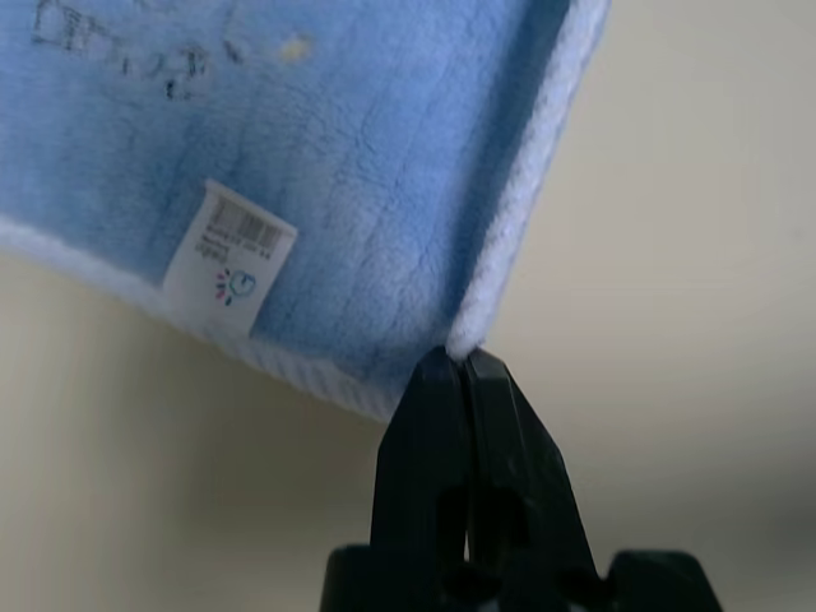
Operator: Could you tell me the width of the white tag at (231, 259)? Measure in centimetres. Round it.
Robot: 2 cm
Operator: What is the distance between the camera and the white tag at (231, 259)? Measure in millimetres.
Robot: 115 mm
